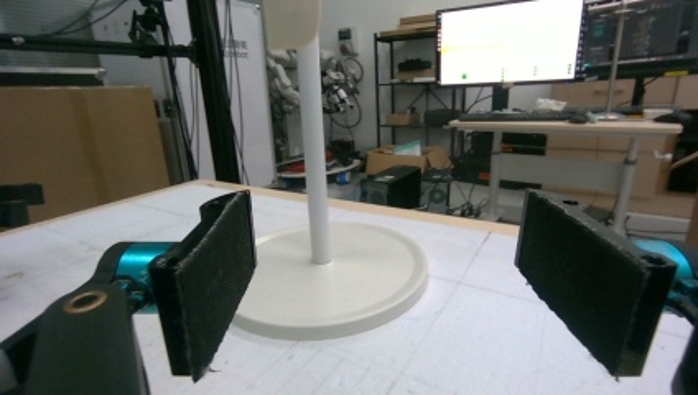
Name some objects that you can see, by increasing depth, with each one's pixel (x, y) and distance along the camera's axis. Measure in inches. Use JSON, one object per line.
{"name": "white standing desk", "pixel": [478, 326], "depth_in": 10.7}
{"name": "white round-base stand", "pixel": [320, 280], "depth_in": 12.8}
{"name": "computer monitor", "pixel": [659, 37], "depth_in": 55.1}
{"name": "computer monitor", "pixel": [504, 43], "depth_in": 64.4}
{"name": "black keyboard", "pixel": [489, 116], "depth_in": 64.8}
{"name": "white standing desk", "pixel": [601, 176], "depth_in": 67.6}
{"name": "brown cardboard box", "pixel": [86, 147], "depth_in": 69.4}
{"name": "black computer tower", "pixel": [435, 183], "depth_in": 73.4}
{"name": "black computer tower", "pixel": [399, 186], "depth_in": 73.8}
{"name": "brown cardboard box", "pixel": [381, 158], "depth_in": 111.9}
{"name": "brown cardboard box", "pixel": [422, 25], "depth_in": 124.4}
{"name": "brown cardboard box", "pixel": [415, 18], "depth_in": 126.4}
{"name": "brown cardboard box", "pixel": [407, 76], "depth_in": 130.0}
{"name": "brown cardboard box", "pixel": [392, 119], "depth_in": 133.3}

